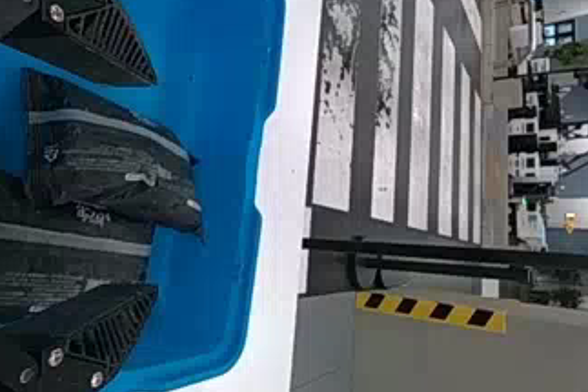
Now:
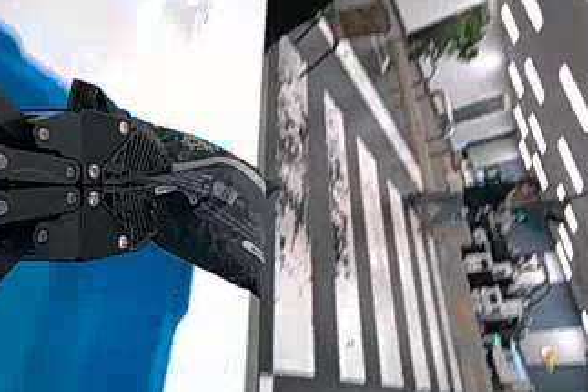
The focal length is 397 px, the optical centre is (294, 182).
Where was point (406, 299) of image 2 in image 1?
[442, 155]
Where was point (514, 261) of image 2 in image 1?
[562, 129]
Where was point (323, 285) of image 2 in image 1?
[363, 133]
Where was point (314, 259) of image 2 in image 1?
[357, 107]
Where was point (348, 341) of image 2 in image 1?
[381, 186]
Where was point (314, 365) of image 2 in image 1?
[348, 203]
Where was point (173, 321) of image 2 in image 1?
[263, 115]
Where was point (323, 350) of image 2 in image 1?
[357, 191]
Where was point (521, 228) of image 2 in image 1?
[580, 95]
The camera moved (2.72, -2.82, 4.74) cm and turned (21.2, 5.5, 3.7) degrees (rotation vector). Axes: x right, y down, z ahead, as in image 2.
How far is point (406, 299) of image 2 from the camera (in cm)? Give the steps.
Same point in image 1: (442, 155)
Lens distortion: small
With the camera's turn undone = (442, 155) rotated by (-21.2, -5.5, -3.7) degrees = (407, 296)
Parallax in y = 296 - 299 = -3 px, too small to triangulate
Estimated depth ≈ 383.9 cm
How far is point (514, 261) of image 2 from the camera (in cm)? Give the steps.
Same point in image 1: (562, 129)
Lens distortion: small
With the camera's turn undone = (562, 129) rotated by (-21.2, -5.5, -3.7) degrees = (513, 261)
Parallax in x = 513 - 514 = -1 px, too small to triangulate
Estimated depth ≈ 694.4 cm
